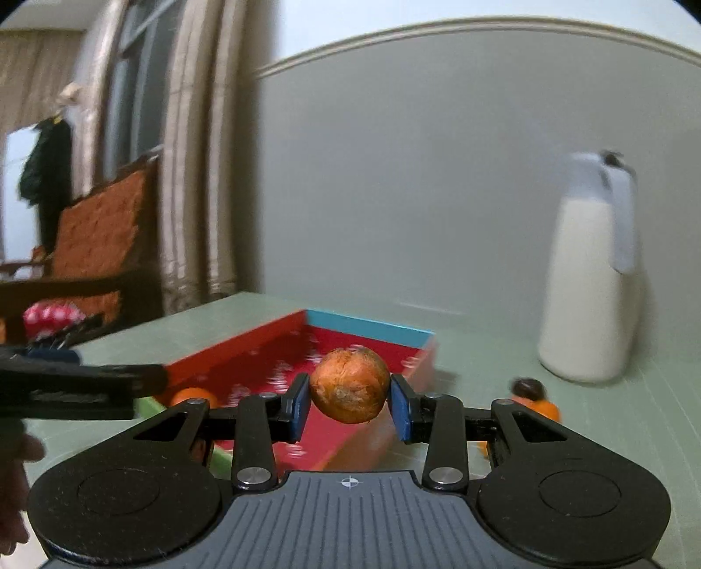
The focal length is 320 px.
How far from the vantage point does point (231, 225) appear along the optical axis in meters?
0.77

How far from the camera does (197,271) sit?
0.69 m

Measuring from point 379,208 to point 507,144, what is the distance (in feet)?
0.83

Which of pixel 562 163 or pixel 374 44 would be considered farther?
pixel 374 44

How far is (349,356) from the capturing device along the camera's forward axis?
0.12 meters

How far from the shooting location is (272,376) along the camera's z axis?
1.134ft

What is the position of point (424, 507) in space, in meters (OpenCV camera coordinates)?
(0.013, 0.036, 0.048)

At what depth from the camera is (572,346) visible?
1.015 ft

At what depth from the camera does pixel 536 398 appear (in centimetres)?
26.8

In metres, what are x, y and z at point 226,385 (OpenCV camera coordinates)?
(-0.119, 0.082, 0.298)

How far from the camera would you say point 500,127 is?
427 millimetres

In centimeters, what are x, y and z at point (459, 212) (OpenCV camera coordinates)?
(17.9, -14.5, 49.7)

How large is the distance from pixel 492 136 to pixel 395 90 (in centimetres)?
19.6

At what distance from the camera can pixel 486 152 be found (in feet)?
1.48

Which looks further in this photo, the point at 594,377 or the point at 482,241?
the point at 482,241

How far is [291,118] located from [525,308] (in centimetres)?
59.5

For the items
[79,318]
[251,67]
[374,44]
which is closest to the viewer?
[374,44]

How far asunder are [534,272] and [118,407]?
52.6cm

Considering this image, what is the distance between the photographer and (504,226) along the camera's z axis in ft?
1.52

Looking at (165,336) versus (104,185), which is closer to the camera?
(165,336)

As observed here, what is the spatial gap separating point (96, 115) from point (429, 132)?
204.6 centimetres

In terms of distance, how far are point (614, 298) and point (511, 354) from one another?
0.17 metres

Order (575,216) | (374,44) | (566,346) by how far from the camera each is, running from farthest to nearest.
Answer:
(374,44)
(566,346)
(575,216)
